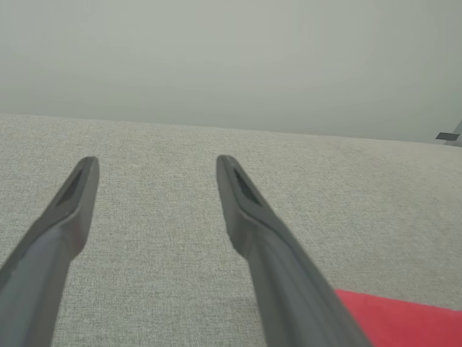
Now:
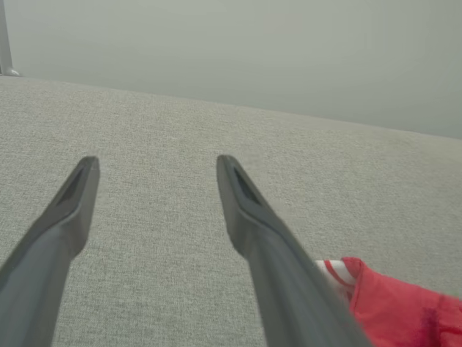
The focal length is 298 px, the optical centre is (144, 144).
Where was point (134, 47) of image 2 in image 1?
[99, 74]
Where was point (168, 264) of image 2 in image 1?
[128, 294]
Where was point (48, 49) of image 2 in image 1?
[14, 81]
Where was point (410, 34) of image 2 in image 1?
[355, 47]
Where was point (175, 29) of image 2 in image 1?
[137, 55]
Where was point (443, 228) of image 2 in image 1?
[390, 232]
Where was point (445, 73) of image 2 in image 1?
[392, 80]
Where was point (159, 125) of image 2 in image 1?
[121, 153]
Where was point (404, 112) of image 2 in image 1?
[359, 119]
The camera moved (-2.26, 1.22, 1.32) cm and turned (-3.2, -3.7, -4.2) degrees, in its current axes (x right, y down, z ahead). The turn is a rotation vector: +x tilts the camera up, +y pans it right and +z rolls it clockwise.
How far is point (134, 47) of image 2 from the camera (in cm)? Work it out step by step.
Same point in image 1: (99, 74)
Lens distortion: small
Corrected for the turn = (99, 74) rotated by (3.2, 3.7, 4.2) degrees = (124, 54)
Parallax in x = 124 - 134 = -10 px
Pixels from centre = 124 - 144 = -20 px
Depth = (focal length * move right - pixels from centre * move ahead) / parallax = (298 * (-2.26) - (-20) * 1.32) / (-10) = (-673.48 - (-26.4)) / (-10) = -647.08 / (-10) = 64.7 cm
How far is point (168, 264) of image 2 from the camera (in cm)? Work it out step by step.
Same point in image 1: (128, 294)
Lens distortion: small
Corrected for the turn = (128, 294) rotated by (3.2, 3.7, 4.2) degrees = (137, 273)
Parallax in x = 137 - 168 = -31 px
Pixels from centre = 137 - 144 = -7 px
Depth = (focal length * move right - pixels from centre * move ahead) / parallax = (298 * (-2.26) - (-7) * 1.32) / (-31) = (-673.48 - (-9.24)) / (-31) = -664.24 / (-31) = 21.4 cm
